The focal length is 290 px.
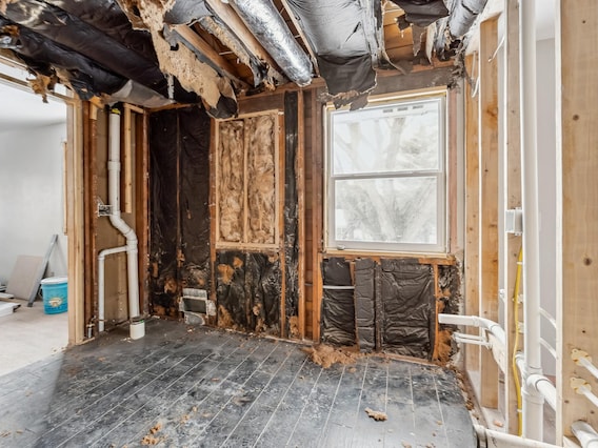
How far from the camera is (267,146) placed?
3.00 m

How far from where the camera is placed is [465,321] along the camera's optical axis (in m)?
1.84

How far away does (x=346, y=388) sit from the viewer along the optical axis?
6.92ft

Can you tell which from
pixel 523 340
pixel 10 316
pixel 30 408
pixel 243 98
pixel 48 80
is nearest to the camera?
pixel 523 340

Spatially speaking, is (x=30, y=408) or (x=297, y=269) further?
(x=297, y=269)

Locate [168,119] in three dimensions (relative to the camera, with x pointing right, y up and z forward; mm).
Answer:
(-1533, 1233, 3394)

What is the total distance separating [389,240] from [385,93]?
1.32m

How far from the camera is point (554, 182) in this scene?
2.17 m

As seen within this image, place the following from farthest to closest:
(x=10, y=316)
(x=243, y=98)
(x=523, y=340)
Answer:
(x=10, y=316) → (x=243, y=98) → (x=523, y=340)

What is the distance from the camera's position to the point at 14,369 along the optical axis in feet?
7.59

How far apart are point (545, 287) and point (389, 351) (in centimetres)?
130

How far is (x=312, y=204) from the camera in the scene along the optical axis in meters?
2.86

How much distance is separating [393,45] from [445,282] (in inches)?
80.7

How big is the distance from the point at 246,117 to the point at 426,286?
2.41 metres

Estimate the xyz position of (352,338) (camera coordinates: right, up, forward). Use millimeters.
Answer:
(495, -1067, 2714)

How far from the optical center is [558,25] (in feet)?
3.34

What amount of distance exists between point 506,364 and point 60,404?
269 centimetres

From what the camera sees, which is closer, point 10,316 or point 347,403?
point 347,403

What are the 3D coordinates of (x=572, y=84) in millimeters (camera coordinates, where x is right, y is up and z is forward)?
(920, 470, 990)

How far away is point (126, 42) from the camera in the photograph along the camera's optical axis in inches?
79.4

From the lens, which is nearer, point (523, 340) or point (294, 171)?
point (523, 340)

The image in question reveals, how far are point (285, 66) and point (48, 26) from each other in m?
1.54

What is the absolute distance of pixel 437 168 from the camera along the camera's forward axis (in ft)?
8.20
